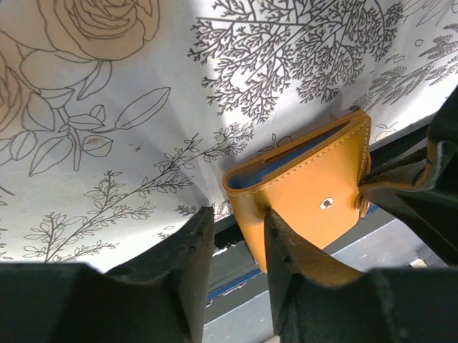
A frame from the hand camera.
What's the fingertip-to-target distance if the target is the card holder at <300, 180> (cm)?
3.4 cm

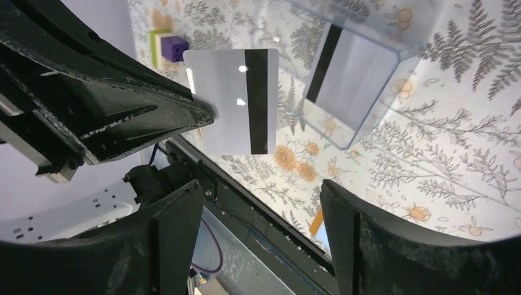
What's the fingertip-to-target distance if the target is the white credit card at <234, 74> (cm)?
6.6 cm

